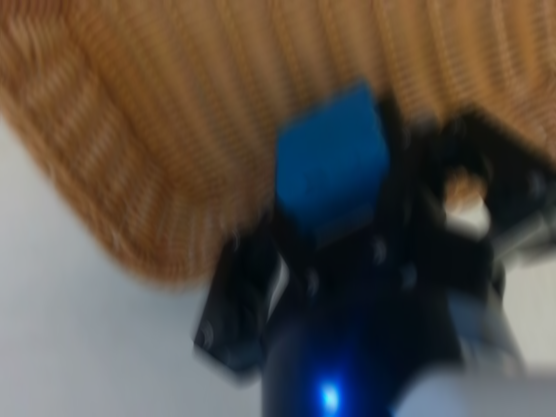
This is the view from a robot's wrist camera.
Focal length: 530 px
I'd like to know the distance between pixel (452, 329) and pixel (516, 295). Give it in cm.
It comes to 33.0 centimeters.
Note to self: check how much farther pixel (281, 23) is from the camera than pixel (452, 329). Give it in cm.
Estimated 16.3 centimeters.
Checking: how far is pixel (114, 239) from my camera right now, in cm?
The depth is 29.6 centimeters.
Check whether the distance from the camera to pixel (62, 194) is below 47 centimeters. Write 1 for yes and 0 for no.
1
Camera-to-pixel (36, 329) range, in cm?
Roughly 43.9 centimeters.
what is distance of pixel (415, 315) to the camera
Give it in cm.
That's 11.4 centimeters.
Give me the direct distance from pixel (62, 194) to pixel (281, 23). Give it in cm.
The distance is about 14.3 centimeters.
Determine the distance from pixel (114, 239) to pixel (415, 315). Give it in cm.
~21.9 centimeters
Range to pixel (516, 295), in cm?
About 40.5 centimeters from the camera.
